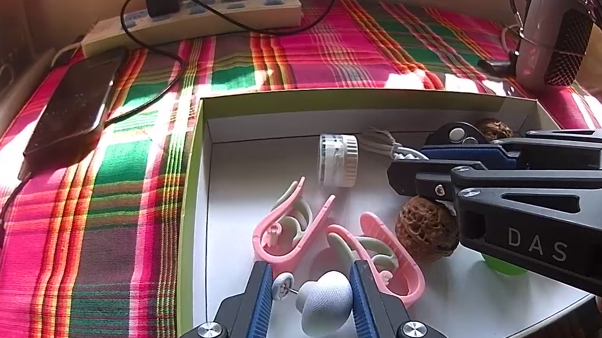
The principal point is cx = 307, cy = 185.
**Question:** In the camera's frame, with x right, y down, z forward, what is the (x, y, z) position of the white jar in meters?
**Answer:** [0.013, -0.014, 0.148]

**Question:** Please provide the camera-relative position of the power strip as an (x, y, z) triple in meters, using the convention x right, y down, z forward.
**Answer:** [-0.121, -0.177, 0.275]

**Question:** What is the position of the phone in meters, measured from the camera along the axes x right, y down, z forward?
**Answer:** [-0.184, -0.064, 0.190]

